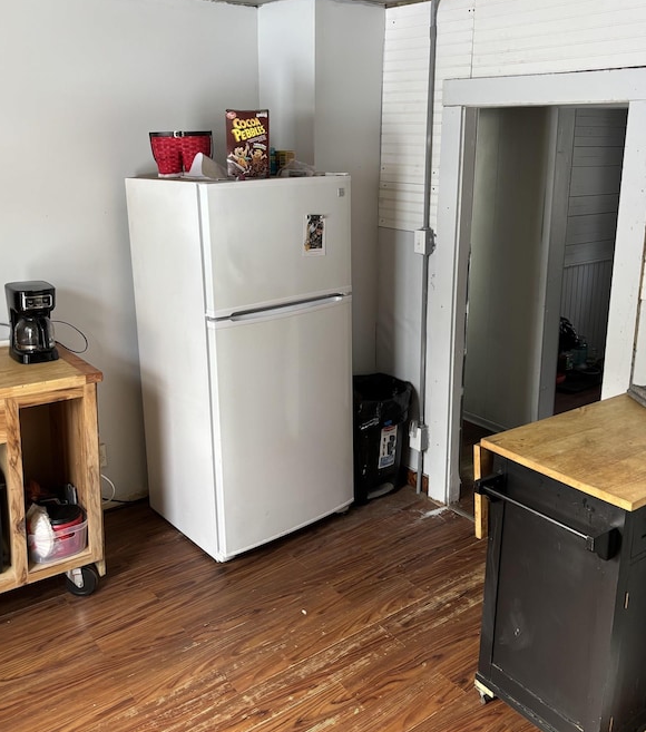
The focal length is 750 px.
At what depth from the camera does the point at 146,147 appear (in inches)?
126

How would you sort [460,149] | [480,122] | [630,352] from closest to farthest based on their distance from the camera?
[630,352], [460,149], [480,122]

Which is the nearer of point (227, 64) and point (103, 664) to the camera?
point (103, 664)

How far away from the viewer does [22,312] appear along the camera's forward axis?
8.95 ft

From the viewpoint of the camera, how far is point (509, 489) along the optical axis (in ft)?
6.92

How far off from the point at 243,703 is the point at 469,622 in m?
0.87

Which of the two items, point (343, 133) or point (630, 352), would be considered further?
point (343, 133)

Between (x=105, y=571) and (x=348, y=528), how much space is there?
1.06 metres

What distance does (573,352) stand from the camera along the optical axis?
5313 millimetres

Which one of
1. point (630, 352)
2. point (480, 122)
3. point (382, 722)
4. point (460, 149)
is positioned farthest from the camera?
point (480, 122)

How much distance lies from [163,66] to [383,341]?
161 centimetres

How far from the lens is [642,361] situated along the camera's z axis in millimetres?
2620

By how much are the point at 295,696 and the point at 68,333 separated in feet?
5.67

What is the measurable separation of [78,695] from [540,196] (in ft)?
10.4

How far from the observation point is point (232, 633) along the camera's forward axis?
8.69 ft

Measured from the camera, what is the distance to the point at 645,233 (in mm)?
2534

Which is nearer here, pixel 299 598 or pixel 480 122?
pixel 299 598

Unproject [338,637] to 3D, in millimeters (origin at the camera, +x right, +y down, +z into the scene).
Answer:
(53, 952, 2623)

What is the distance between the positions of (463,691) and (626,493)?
0.96m

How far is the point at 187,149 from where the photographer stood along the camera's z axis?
2.96 metres

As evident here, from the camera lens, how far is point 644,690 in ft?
6.80

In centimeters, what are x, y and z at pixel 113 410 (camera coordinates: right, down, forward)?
(-94, 20, 336)

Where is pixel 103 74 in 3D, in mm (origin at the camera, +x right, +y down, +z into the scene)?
(-870, -1153, 3000)
